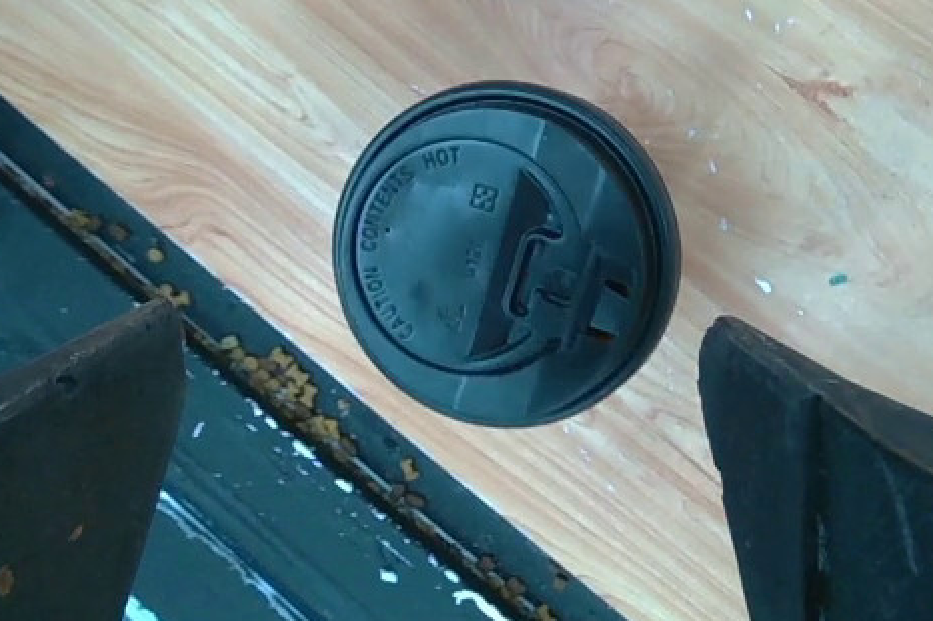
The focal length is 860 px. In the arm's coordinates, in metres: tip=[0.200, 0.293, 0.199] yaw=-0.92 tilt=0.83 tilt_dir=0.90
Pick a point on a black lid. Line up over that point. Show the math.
Black lid: pixel (509, 253)
Where the gripper would land: (519, 272)
Gap right in the image ≈ -0.003 m
Gap up in the image ≈ 0.005 m
Image right, in the arm's axes = (cos(yaw), sin(yaw)) = (cos(-0.92), sin(-0.92)) = (0.606, -0.796)
Image up, in the arm's axes = (-sin(yaw), cos(yaw)) = (0.796, 0.606)
Move = gap right · image right + gap up · image up = -0.003 · (0.606, -0.796) + 0.005 · (0.796, 0.606) = (0.002, 0.005) m
Goal = tip + move = (0.200, 0.293) + (0.002, 0.005) = (0.202, 0.298) m
Distance to move = √(0.002² + 0.005²) = 0.005 m
Lined up before moving (within 0.02 m)? 0.005 < 0.02, so yes
